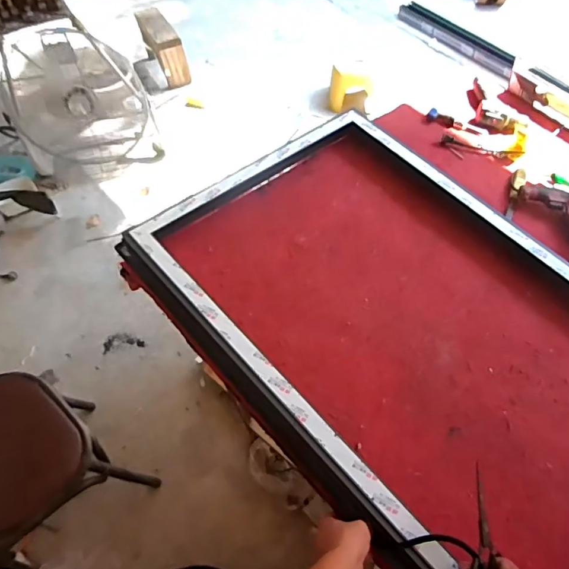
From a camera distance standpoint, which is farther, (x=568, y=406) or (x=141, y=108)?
(x=141, y=108)

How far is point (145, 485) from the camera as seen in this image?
151.6 cm

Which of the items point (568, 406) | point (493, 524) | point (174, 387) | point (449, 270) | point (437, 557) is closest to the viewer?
point (437, 557)

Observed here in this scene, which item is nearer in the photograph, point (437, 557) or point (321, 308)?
point (437, 557)

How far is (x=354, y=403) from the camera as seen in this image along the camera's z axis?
83.6 cm

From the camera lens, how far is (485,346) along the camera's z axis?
886mm

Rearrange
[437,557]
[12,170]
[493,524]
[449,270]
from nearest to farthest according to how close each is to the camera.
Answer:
1. [437,557]
2. [493,524]
3. [449,270]
4. [12,170]

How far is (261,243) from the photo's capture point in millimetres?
1087

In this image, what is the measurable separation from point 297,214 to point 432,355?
490 mm

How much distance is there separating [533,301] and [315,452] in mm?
587

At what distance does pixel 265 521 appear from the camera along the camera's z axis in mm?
1482

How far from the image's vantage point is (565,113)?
1.27 metres

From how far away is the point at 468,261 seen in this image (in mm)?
998

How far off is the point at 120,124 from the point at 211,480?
174.2cm

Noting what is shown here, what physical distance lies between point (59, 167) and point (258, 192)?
1532mm

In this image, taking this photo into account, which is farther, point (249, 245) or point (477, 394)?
point (249, 245)

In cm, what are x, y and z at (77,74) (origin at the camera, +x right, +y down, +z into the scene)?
(-85.0, -88.1, 216.8)

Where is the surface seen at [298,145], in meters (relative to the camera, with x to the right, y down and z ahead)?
(0.046, -0.344, 1.166)

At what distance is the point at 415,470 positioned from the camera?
0.76m

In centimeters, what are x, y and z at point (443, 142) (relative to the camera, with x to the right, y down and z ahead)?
(44.5, -38.9, 122.1)

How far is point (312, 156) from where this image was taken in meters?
1.20

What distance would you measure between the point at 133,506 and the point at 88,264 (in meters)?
1.05

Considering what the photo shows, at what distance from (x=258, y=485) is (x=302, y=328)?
2.733ft
